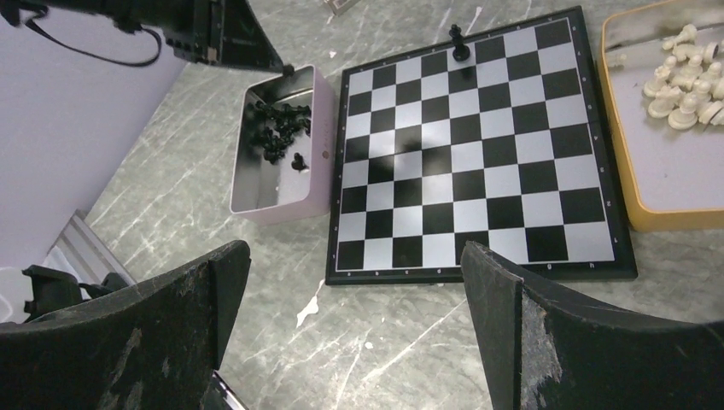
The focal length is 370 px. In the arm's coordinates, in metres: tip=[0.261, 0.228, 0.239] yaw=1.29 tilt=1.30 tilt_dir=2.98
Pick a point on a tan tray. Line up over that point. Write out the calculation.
Tan tray: pixel (669, 160)
Going straight down, the gripper lands at: (459, 310)
Gap right in the image ≈ 0.190 m
Gap up in the image ≈ 0.117 m
Image right, in the arm's axes = (cos(yaw), sin(yaw)) = (cos(1.29), sin(1.29)) = (0.277, 0.961)
Image up, in the arm's axes = (-sin(yaw), cos(yaw)) = (-0.961, 0.277)
Move = gap right × image right + gap up × image up = 0.190 × (0.277, 0.961) + 0.117 × (-0.961, 0.277) = (-0.060, 0.215) m
New position = tip + move = (0.261, 0.228) + (-0.060, 0.215) = (0.201, 0.443) m
Distance to move = √((-0.060)² + 0.215²) = 0.223 m
Lined up before moving (within 0.02 m)? 0.223 ≥ 0.02, so no
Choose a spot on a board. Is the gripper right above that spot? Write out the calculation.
Board: pixel (474, 161)
Going straight down, the gripper lands at: (459, 310)
Gap right in the image ≈ 0.028 m
Gap up in the image ≈ 0.143 m
Image right, in the arm's axes = (cos(yaw), sin(yaw)) = (cos(1.29), sin(1.29)) = (0.277, 0.961)
Image up, in the arm's axes = (-sin(yaw), cos(yaw)) = (-0.961, 0.277)
Move = gap right × image right + gap up × image up = 0.028 × (0.277, 0.961) + 0.143 × (-0.961, 0.277) = (-0.130, 0.067) m
New position = tip + move = (0.261, 0.228) + (-0.130, 0.067) = (0.131, 0.295) m
Distance to move = √((-0.130)² + 0.067²) = 0.146 m
Lined up (within 0.02 m)? 0.146 ≥ 0.02, so no
